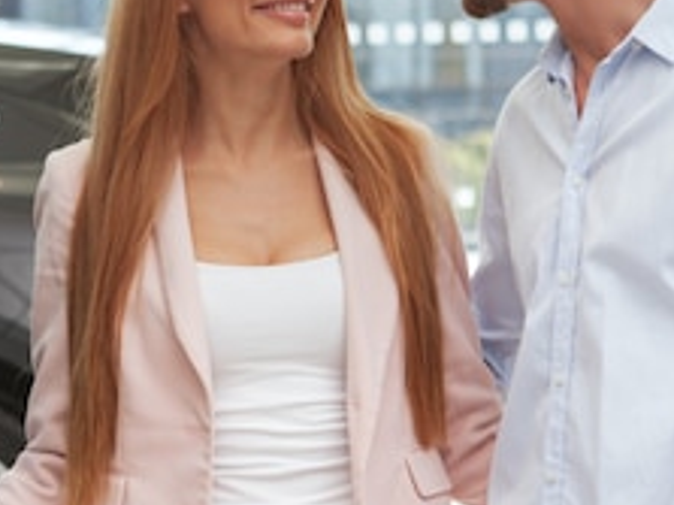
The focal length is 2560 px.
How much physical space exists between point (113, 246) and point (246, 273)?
0.41 ft

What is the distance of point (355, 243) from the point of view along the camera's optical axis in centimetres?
239

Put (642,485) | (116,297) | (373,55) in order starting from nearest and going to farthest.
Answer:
1. (642,485)
2. (116,297)
3. (373,55)

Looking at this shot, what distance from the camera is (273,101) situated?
2489 millimetres

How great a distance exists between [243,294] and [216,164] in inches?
6.5

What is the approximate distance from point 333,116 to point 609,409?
593mm

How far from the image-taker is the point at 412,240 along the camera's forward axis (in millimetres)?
2407

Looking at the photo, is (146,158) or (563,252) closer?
(563,252)

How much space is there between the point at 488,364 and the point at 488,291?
0.08 meters

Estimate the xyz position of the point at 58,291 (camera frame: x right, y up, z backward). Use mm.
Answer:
(-264, -37, -2422)

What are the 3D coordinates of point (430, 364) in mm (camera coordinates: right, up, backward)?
(86, -103, -2370)

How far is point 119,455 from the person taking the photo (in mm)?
2344

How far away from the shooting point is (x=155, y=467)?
2325 mm

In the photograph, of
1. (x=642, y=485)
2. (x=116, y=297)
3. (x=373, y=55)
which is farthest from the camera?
(x=373, y=55)

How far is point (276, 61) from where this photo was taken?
242cm

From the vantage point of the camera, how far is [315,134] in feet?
8.11

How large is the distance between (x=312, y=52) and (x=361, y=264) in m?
0.25

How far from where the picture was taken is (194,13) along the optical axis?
2464 mm

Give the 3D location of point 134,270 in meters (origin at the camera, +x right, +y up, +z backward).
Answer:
(-0.19, -0.02, -2.35)

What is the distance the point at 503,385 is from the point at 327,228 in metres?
0.23

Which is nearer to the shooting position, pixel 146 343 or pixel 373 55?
pixel 146 343

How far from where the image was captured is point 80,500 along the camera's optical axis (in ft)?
7.70

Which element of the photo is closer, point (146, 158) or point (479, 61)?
point (146, 158)
